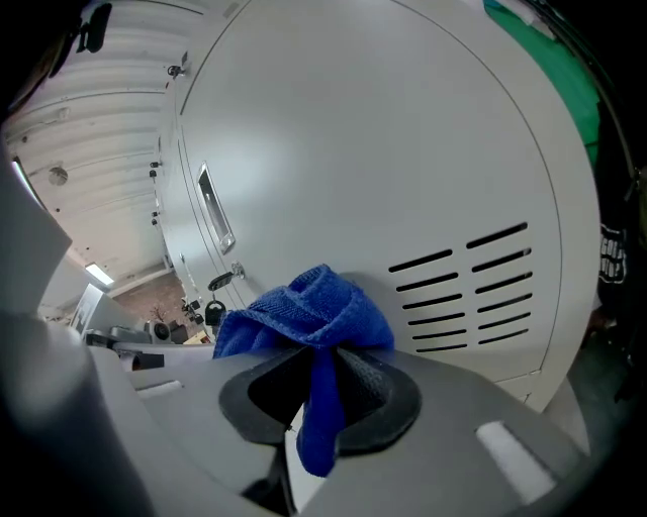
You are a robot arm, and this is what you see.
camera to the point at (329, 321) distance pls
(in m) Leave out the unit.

0.080

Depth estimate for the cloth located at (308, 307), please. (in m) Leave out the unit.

0.083

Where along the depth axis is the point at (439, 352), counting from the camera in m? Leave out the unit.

0.066

